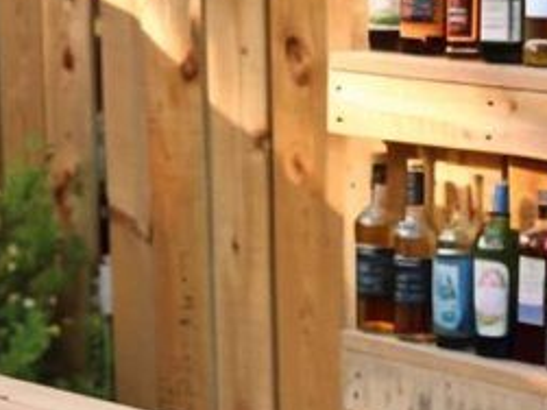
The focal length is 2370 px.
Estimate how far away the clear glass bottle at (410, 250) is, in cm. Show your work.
Endpoints: (413, 160), (412, 339)
Physical size ≈ 38.3 cm
Size in the image = √((413 - 412)² + (339 - 160)²) = 179 px
Distance = focal length × physical size / size in the image = 2370 × 38.3 / 179 = 507.1 cm
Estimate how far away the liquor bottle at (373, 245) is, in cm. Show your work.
Endpoints: (374, 160), (373, 332)
Physical size ≈ 37.2 cm
Size in the image = √((374 - 373)² + (332 - 160)²) = 172 px
Distance = focal length × physical size / size in the image = 2370 × 37.2 / 172 = 512.6 cm
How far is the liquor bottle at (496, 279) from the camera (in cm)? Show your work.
Endpoints: (498, 181), (493, 357)
Physical size ≈ 35.7 cm
Size in the image = √((498 - 493)² + (357 - 181)²) = 176 px
Distance = focal length × physical size / size in the image = 2370 × 35.7 / 176 = 480.7 cm
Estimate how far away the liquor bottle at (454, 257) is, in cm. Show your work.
Endpoints: (452, 185), (451, 349)
Physical size ≈ 34.0 cm
Size in the image = √((452 - 451)² + (349 - 185)²) = 164 px
Distance = focal length × physical size / size in the image = 2370 × 34.0 / 164 = 491.3 cm
